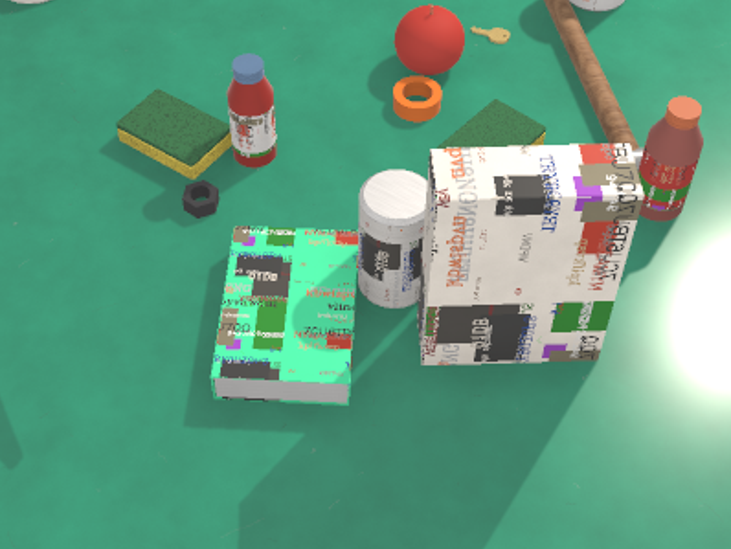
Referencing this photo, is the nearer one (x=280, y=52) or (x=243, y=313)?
(x=243, y=313)

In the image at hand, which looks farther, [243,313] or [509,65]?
[509,65]

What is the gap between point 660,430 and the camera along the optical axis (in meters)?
1.020

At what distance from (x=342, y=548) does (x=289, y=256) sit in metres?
0.279

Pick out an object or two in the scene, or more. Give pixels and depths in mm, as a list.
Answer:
- book [287, 316]: 1048 mm
- can [392, 237]: 1017 mm
- bottle [671, 160]: 1106 mm
- nut [201, 206]: 1153 mm

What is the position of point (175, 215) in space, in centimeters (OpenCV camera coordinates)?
(-18.7, -5.8, 116.6)

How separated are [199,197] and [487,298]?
344 millimetres

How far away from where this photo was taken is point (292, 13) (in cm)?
136.5

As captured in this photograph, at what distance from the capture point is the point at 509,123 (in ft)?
3.933

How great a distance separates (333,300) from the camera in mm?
1060

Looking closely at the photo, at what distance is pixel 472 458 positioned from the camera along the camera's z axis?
100.0 cm

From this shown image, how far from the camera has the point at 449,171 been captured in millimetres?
910

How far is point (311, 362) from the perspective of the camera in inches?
40.05

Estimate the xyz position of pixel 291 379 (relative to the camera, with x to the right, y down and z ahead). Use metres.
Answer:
(-0.063, 0.088, 1.006)

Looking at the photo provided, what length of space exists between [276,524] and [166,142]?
1.408 ft

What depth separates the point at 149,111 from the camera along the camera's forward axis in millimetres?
1224

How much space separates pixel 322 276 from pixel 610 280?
0.259 metres
